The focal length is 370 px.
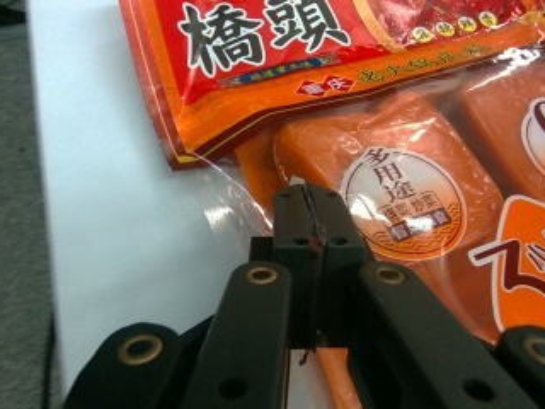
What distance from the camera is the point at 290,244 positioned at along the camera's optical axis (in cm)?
7.4

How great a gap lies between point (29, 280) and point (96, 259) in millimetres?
743

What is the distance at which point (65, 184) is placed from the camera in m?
0.117

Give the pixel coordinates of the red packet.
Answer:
(317, 58)

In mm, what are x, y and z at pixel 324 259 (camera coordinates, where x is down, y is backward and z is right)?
(11, -74, 10)

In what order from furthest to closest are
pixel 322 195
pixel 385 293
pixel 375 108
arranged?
pixel 375 108 > pixel 322 195 > pixel 385 293

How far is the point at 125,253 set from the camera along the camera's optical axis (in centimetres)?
10.9

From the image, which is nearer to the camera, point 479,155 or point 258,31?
point 479,155

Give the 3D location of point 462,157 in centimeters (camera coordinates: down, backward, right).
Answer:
(-1.4, -10.8, 5.5)

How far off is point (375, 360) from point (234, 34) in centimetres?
12.1

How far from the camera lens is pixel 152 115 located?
122mm

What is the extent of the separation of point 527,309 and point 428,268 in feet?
0.084

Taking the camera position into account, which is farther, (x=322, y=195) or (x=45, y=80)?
(x=45, y=80)

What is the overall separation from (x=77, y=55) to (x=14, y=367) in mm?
722

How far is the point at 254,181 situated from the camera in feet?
0.351

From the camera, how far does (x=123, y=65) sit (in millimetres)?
141

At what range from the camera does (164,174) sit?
0.120 m

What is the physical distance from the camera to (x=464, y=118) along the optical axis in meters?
0.116
